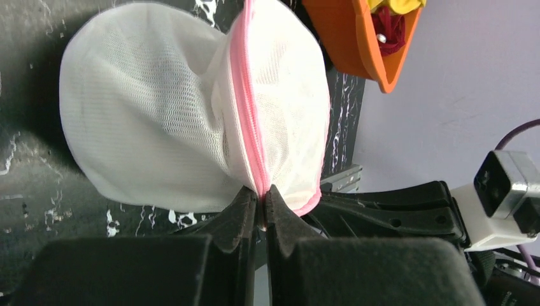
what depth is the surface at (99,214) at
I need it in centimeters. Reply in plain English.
In camera coordinates, the surface at (99,214) has a depth of 23.9 centimeters.
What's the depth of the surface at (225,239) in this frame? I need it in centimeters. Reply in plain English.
In camera coordinates, the surface at (225,239) has a depth of 7.5 centimeters.
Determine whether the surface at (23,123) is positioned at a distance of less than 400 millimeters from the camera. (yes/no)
Yes
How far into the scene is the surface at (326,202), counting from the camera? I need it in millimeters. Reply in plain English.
The surface at (326,202) is at a depth of 241 millimeters.
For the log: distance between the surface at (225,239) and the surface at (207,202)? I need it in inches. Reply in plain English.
The surface at (207,202) lies at a distance from the surface at (225,239) of about 3.6 inches.
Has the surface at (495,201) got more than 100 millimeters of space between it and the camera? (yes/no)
Yes
